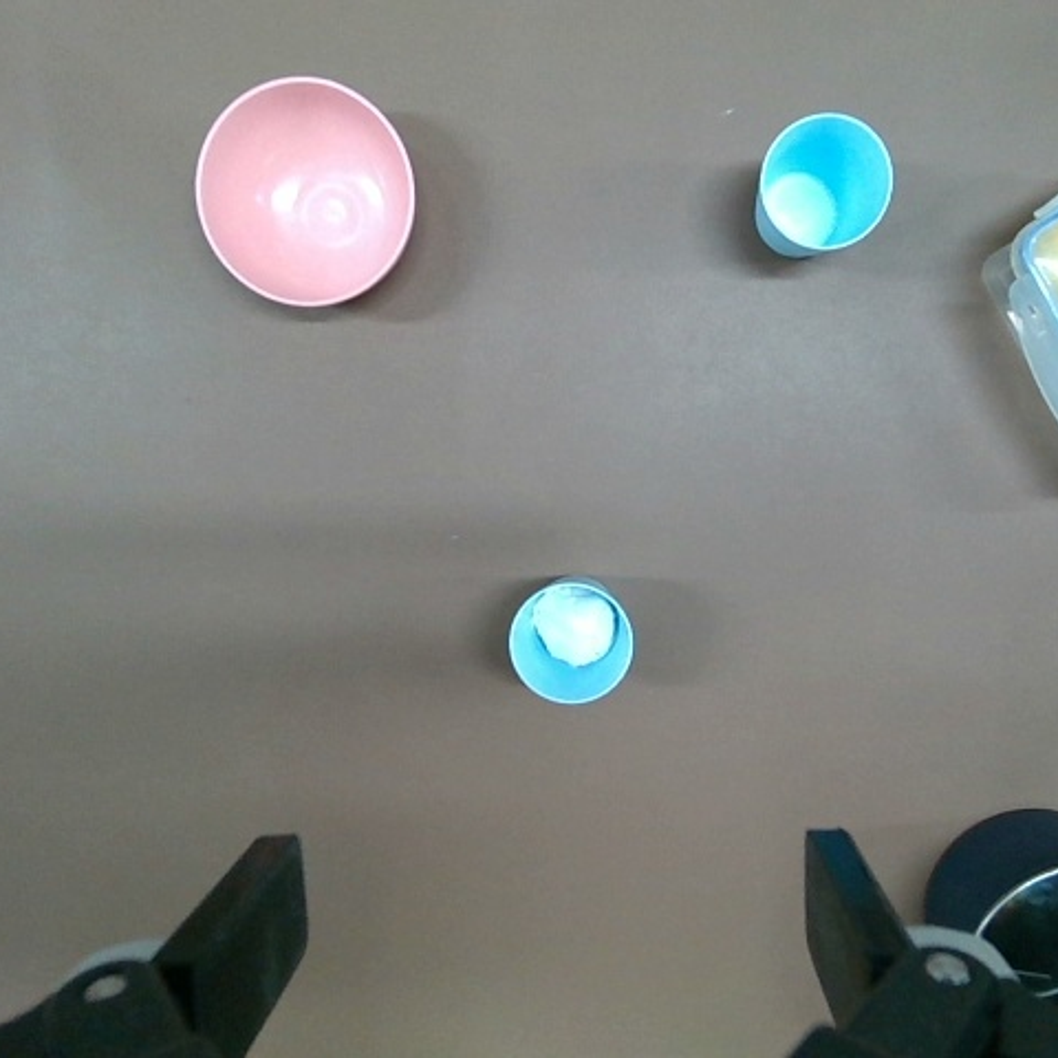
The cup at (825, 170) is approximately 8 cm in width.
